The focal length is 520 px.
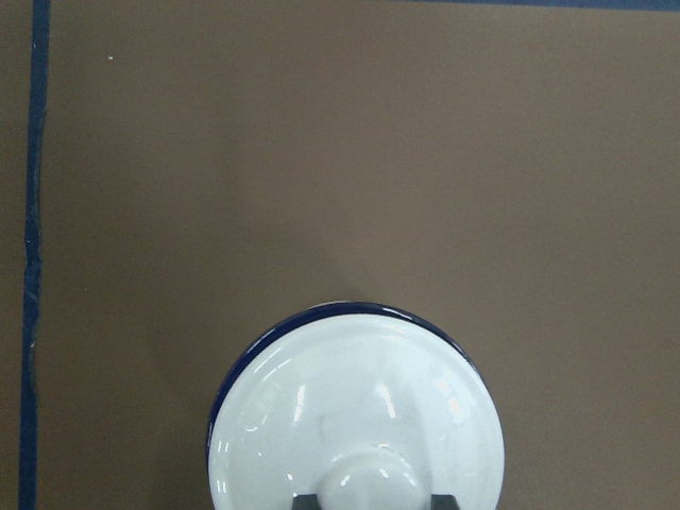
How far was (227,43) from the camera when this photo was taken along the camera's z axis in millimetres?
283

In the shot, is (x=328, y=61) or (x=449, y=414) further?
(x=328, y=61)

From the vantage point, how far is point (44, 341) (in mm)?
276

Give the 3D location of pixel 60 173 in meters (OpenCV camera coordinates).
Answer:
(-0.176, -0.044, 0.278)

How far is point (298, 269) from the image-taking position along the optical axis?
0.924 ft

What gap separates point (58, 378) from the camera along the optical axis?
10.82 inches

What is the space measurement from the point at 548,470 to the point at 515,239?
0.415 feet

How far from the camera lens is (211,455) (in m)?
0.162

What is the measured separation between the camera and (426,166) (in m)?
0.286

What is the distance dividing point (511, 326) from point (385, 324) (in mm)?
136

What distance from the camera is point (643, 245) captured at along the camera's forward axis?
0.947 feet

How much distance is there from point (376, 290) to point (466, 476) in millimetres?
130

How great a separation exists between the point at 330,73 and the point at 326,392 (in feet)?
0.619

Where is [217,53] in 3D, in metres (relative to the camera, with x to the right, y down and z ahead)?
(-0.092, -0.110, 0.283)

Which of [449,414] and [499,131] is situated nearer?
[449,414]

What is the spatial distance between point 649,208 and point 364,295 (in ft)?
0.544

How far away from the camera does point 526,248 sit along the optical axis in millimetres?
286

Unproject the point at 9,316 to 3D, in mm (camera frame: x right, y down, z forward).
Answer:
(-202, 33, 276)

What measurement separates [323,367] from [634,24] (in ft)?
0.868

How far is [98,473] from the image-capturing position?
0.273m
